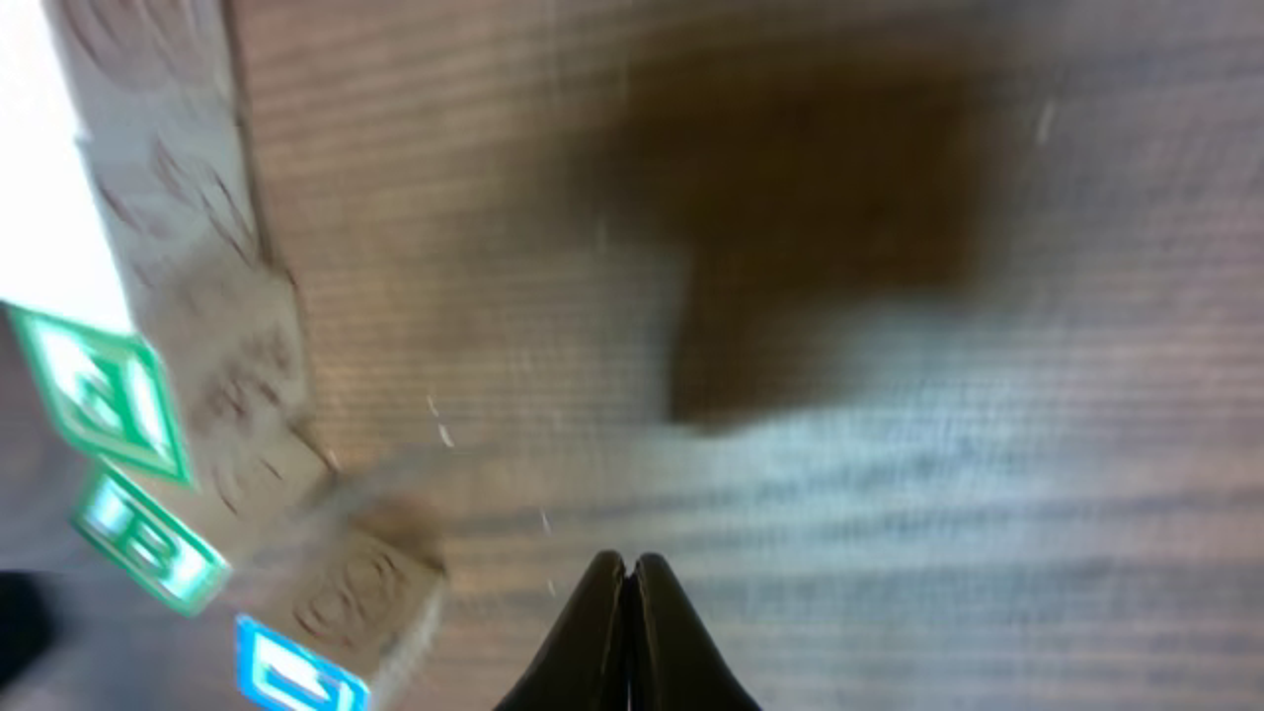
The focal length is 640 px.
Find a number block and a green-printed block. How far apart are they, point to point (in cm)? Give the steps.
Number block: at (330, 644), depth ~ 12.8 cm
Green-printed block: at (133, 532), depth ~ 12.4 cm
Offset in the image plane ~ 4.4 cm
Depth offset = 12.8 - 12.4 = 0.4 cm
Straight-line distance = sqrt(offset in the image plane**2 + depth offset**2) = sqrt(4.4**2 + 0.4**2) = 4.4 cm
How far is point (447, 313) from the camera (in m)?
0.115
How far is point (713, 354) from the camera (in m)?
0.103
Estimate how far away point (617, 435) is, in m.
0.116
